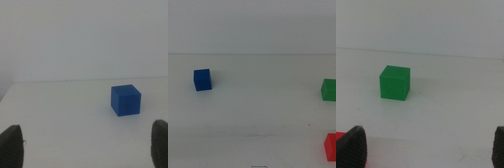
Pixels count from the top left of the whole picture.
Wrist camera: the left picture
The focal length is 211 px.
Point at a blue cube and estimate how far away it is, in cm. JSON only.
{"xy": [126, 100], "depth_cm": 44.9}
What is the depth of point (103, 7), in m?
0.563
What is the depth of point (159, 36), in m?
0.598
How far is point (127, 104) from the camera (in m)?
0.454
